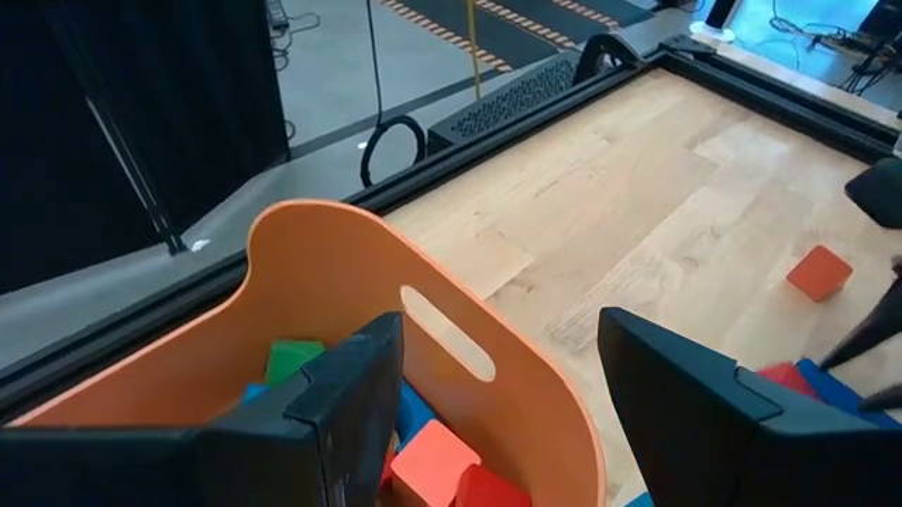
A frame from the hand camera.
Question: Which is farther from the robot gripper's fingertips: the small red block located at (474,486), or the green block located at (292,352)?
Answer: The green block.

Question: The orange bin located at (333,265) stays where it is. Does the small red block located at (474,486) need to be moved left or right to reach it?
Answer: Left.

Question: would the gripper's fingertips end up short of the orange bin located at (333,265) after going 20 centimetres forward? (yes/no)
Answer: No.

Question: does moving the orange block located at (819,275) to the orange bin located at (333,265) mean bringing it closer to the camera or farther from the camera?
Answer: Closer.

